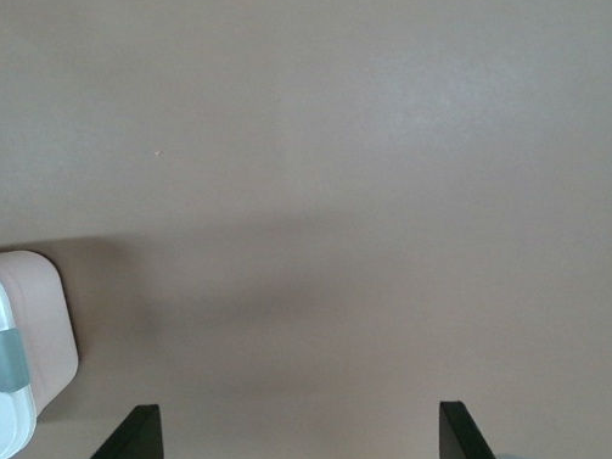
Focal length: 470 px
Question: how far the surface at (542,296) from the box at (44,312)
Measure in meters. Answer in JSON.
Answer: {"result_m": 0.612}

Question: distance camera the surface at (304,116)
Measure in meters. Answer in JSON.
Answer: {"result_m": 0.573}

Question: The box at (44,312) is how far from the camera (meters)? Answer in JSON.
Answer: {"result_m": 0.577}

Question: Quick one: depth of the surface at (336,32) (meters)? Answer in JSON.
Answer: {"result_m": 0.553}

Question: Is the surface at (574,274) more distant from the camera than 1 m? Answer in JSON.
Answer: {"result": false}

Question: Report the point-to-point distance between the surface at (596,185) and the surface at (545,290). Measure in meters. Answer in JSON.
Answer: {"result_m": 0.141}

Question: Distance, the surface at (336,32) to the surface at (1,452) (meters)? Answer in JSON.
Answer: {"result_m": 0.598}

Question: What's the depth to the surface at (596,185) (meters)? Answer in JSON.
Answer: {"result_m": 0.546}

